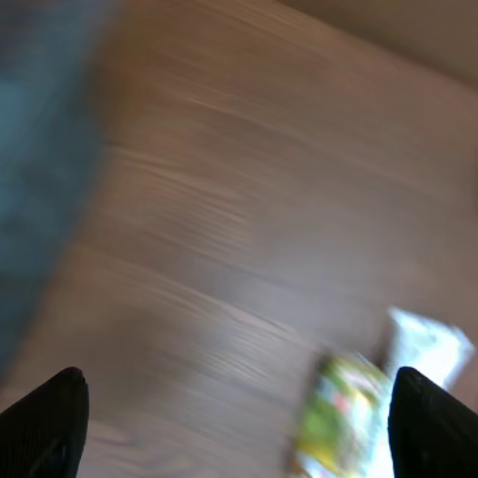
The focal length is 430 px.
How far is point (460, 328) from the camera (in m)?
0.491
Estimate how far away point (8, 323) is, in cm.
43.6
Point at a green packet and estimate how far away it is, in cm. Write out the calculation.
Position in the image: (340, 417)
Opposite edges: (303, 411), (376, 428)
Span in the image = √((376 − 303)² + (428 − 411)²) = 75 px
Physical span ≈ 7.3 cm
Distance from the camera = focal length × physical span ÷ span in the image = 430 × 7.3 ÷ 75 = 41.9 cm
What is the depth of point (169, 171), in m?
0.482
